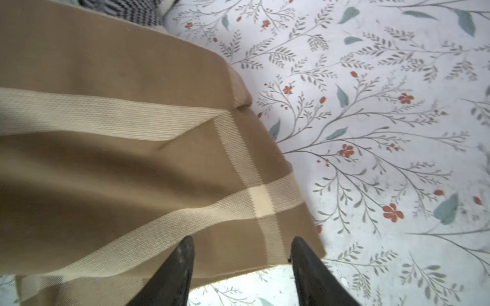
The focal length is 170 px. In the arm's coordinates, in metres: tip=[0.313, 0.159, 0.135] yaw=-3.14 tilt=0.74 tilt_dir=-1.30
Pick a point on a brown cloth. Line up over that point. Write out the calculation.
Brown cloth: at (133, 87)
Going straight down, the gripper lands at: (265, 222)
Offset right in the picture ≈ -0.101 m
Offset up in the picture ≈ 0.111 m
Picture right, in the arm's axes = (cos(yaw), sin(yaw)) = (cos(-3.14), sin(-3.14)) = (-1.000, -0.002)
Picture up, in the arm's axes = (-sin(yaw), cos(yaw)) = (0.002, -1.000)
Move = offset right × picture right + offset up × picture up = -0.101 × (-1.000, -0.002) + 0.111 × (0.002, -1.000) = (0.101, -0.111) m
Goal = tip + move = (0.313, 0.159) + (0.101, -0.111) = (0.414, 0.048) m
Length of the move = √(0.101² + (-0.111)²) = 0.150 m
Lined up already (within 0.02 m)? 0.150 ≥ 0.02, so no
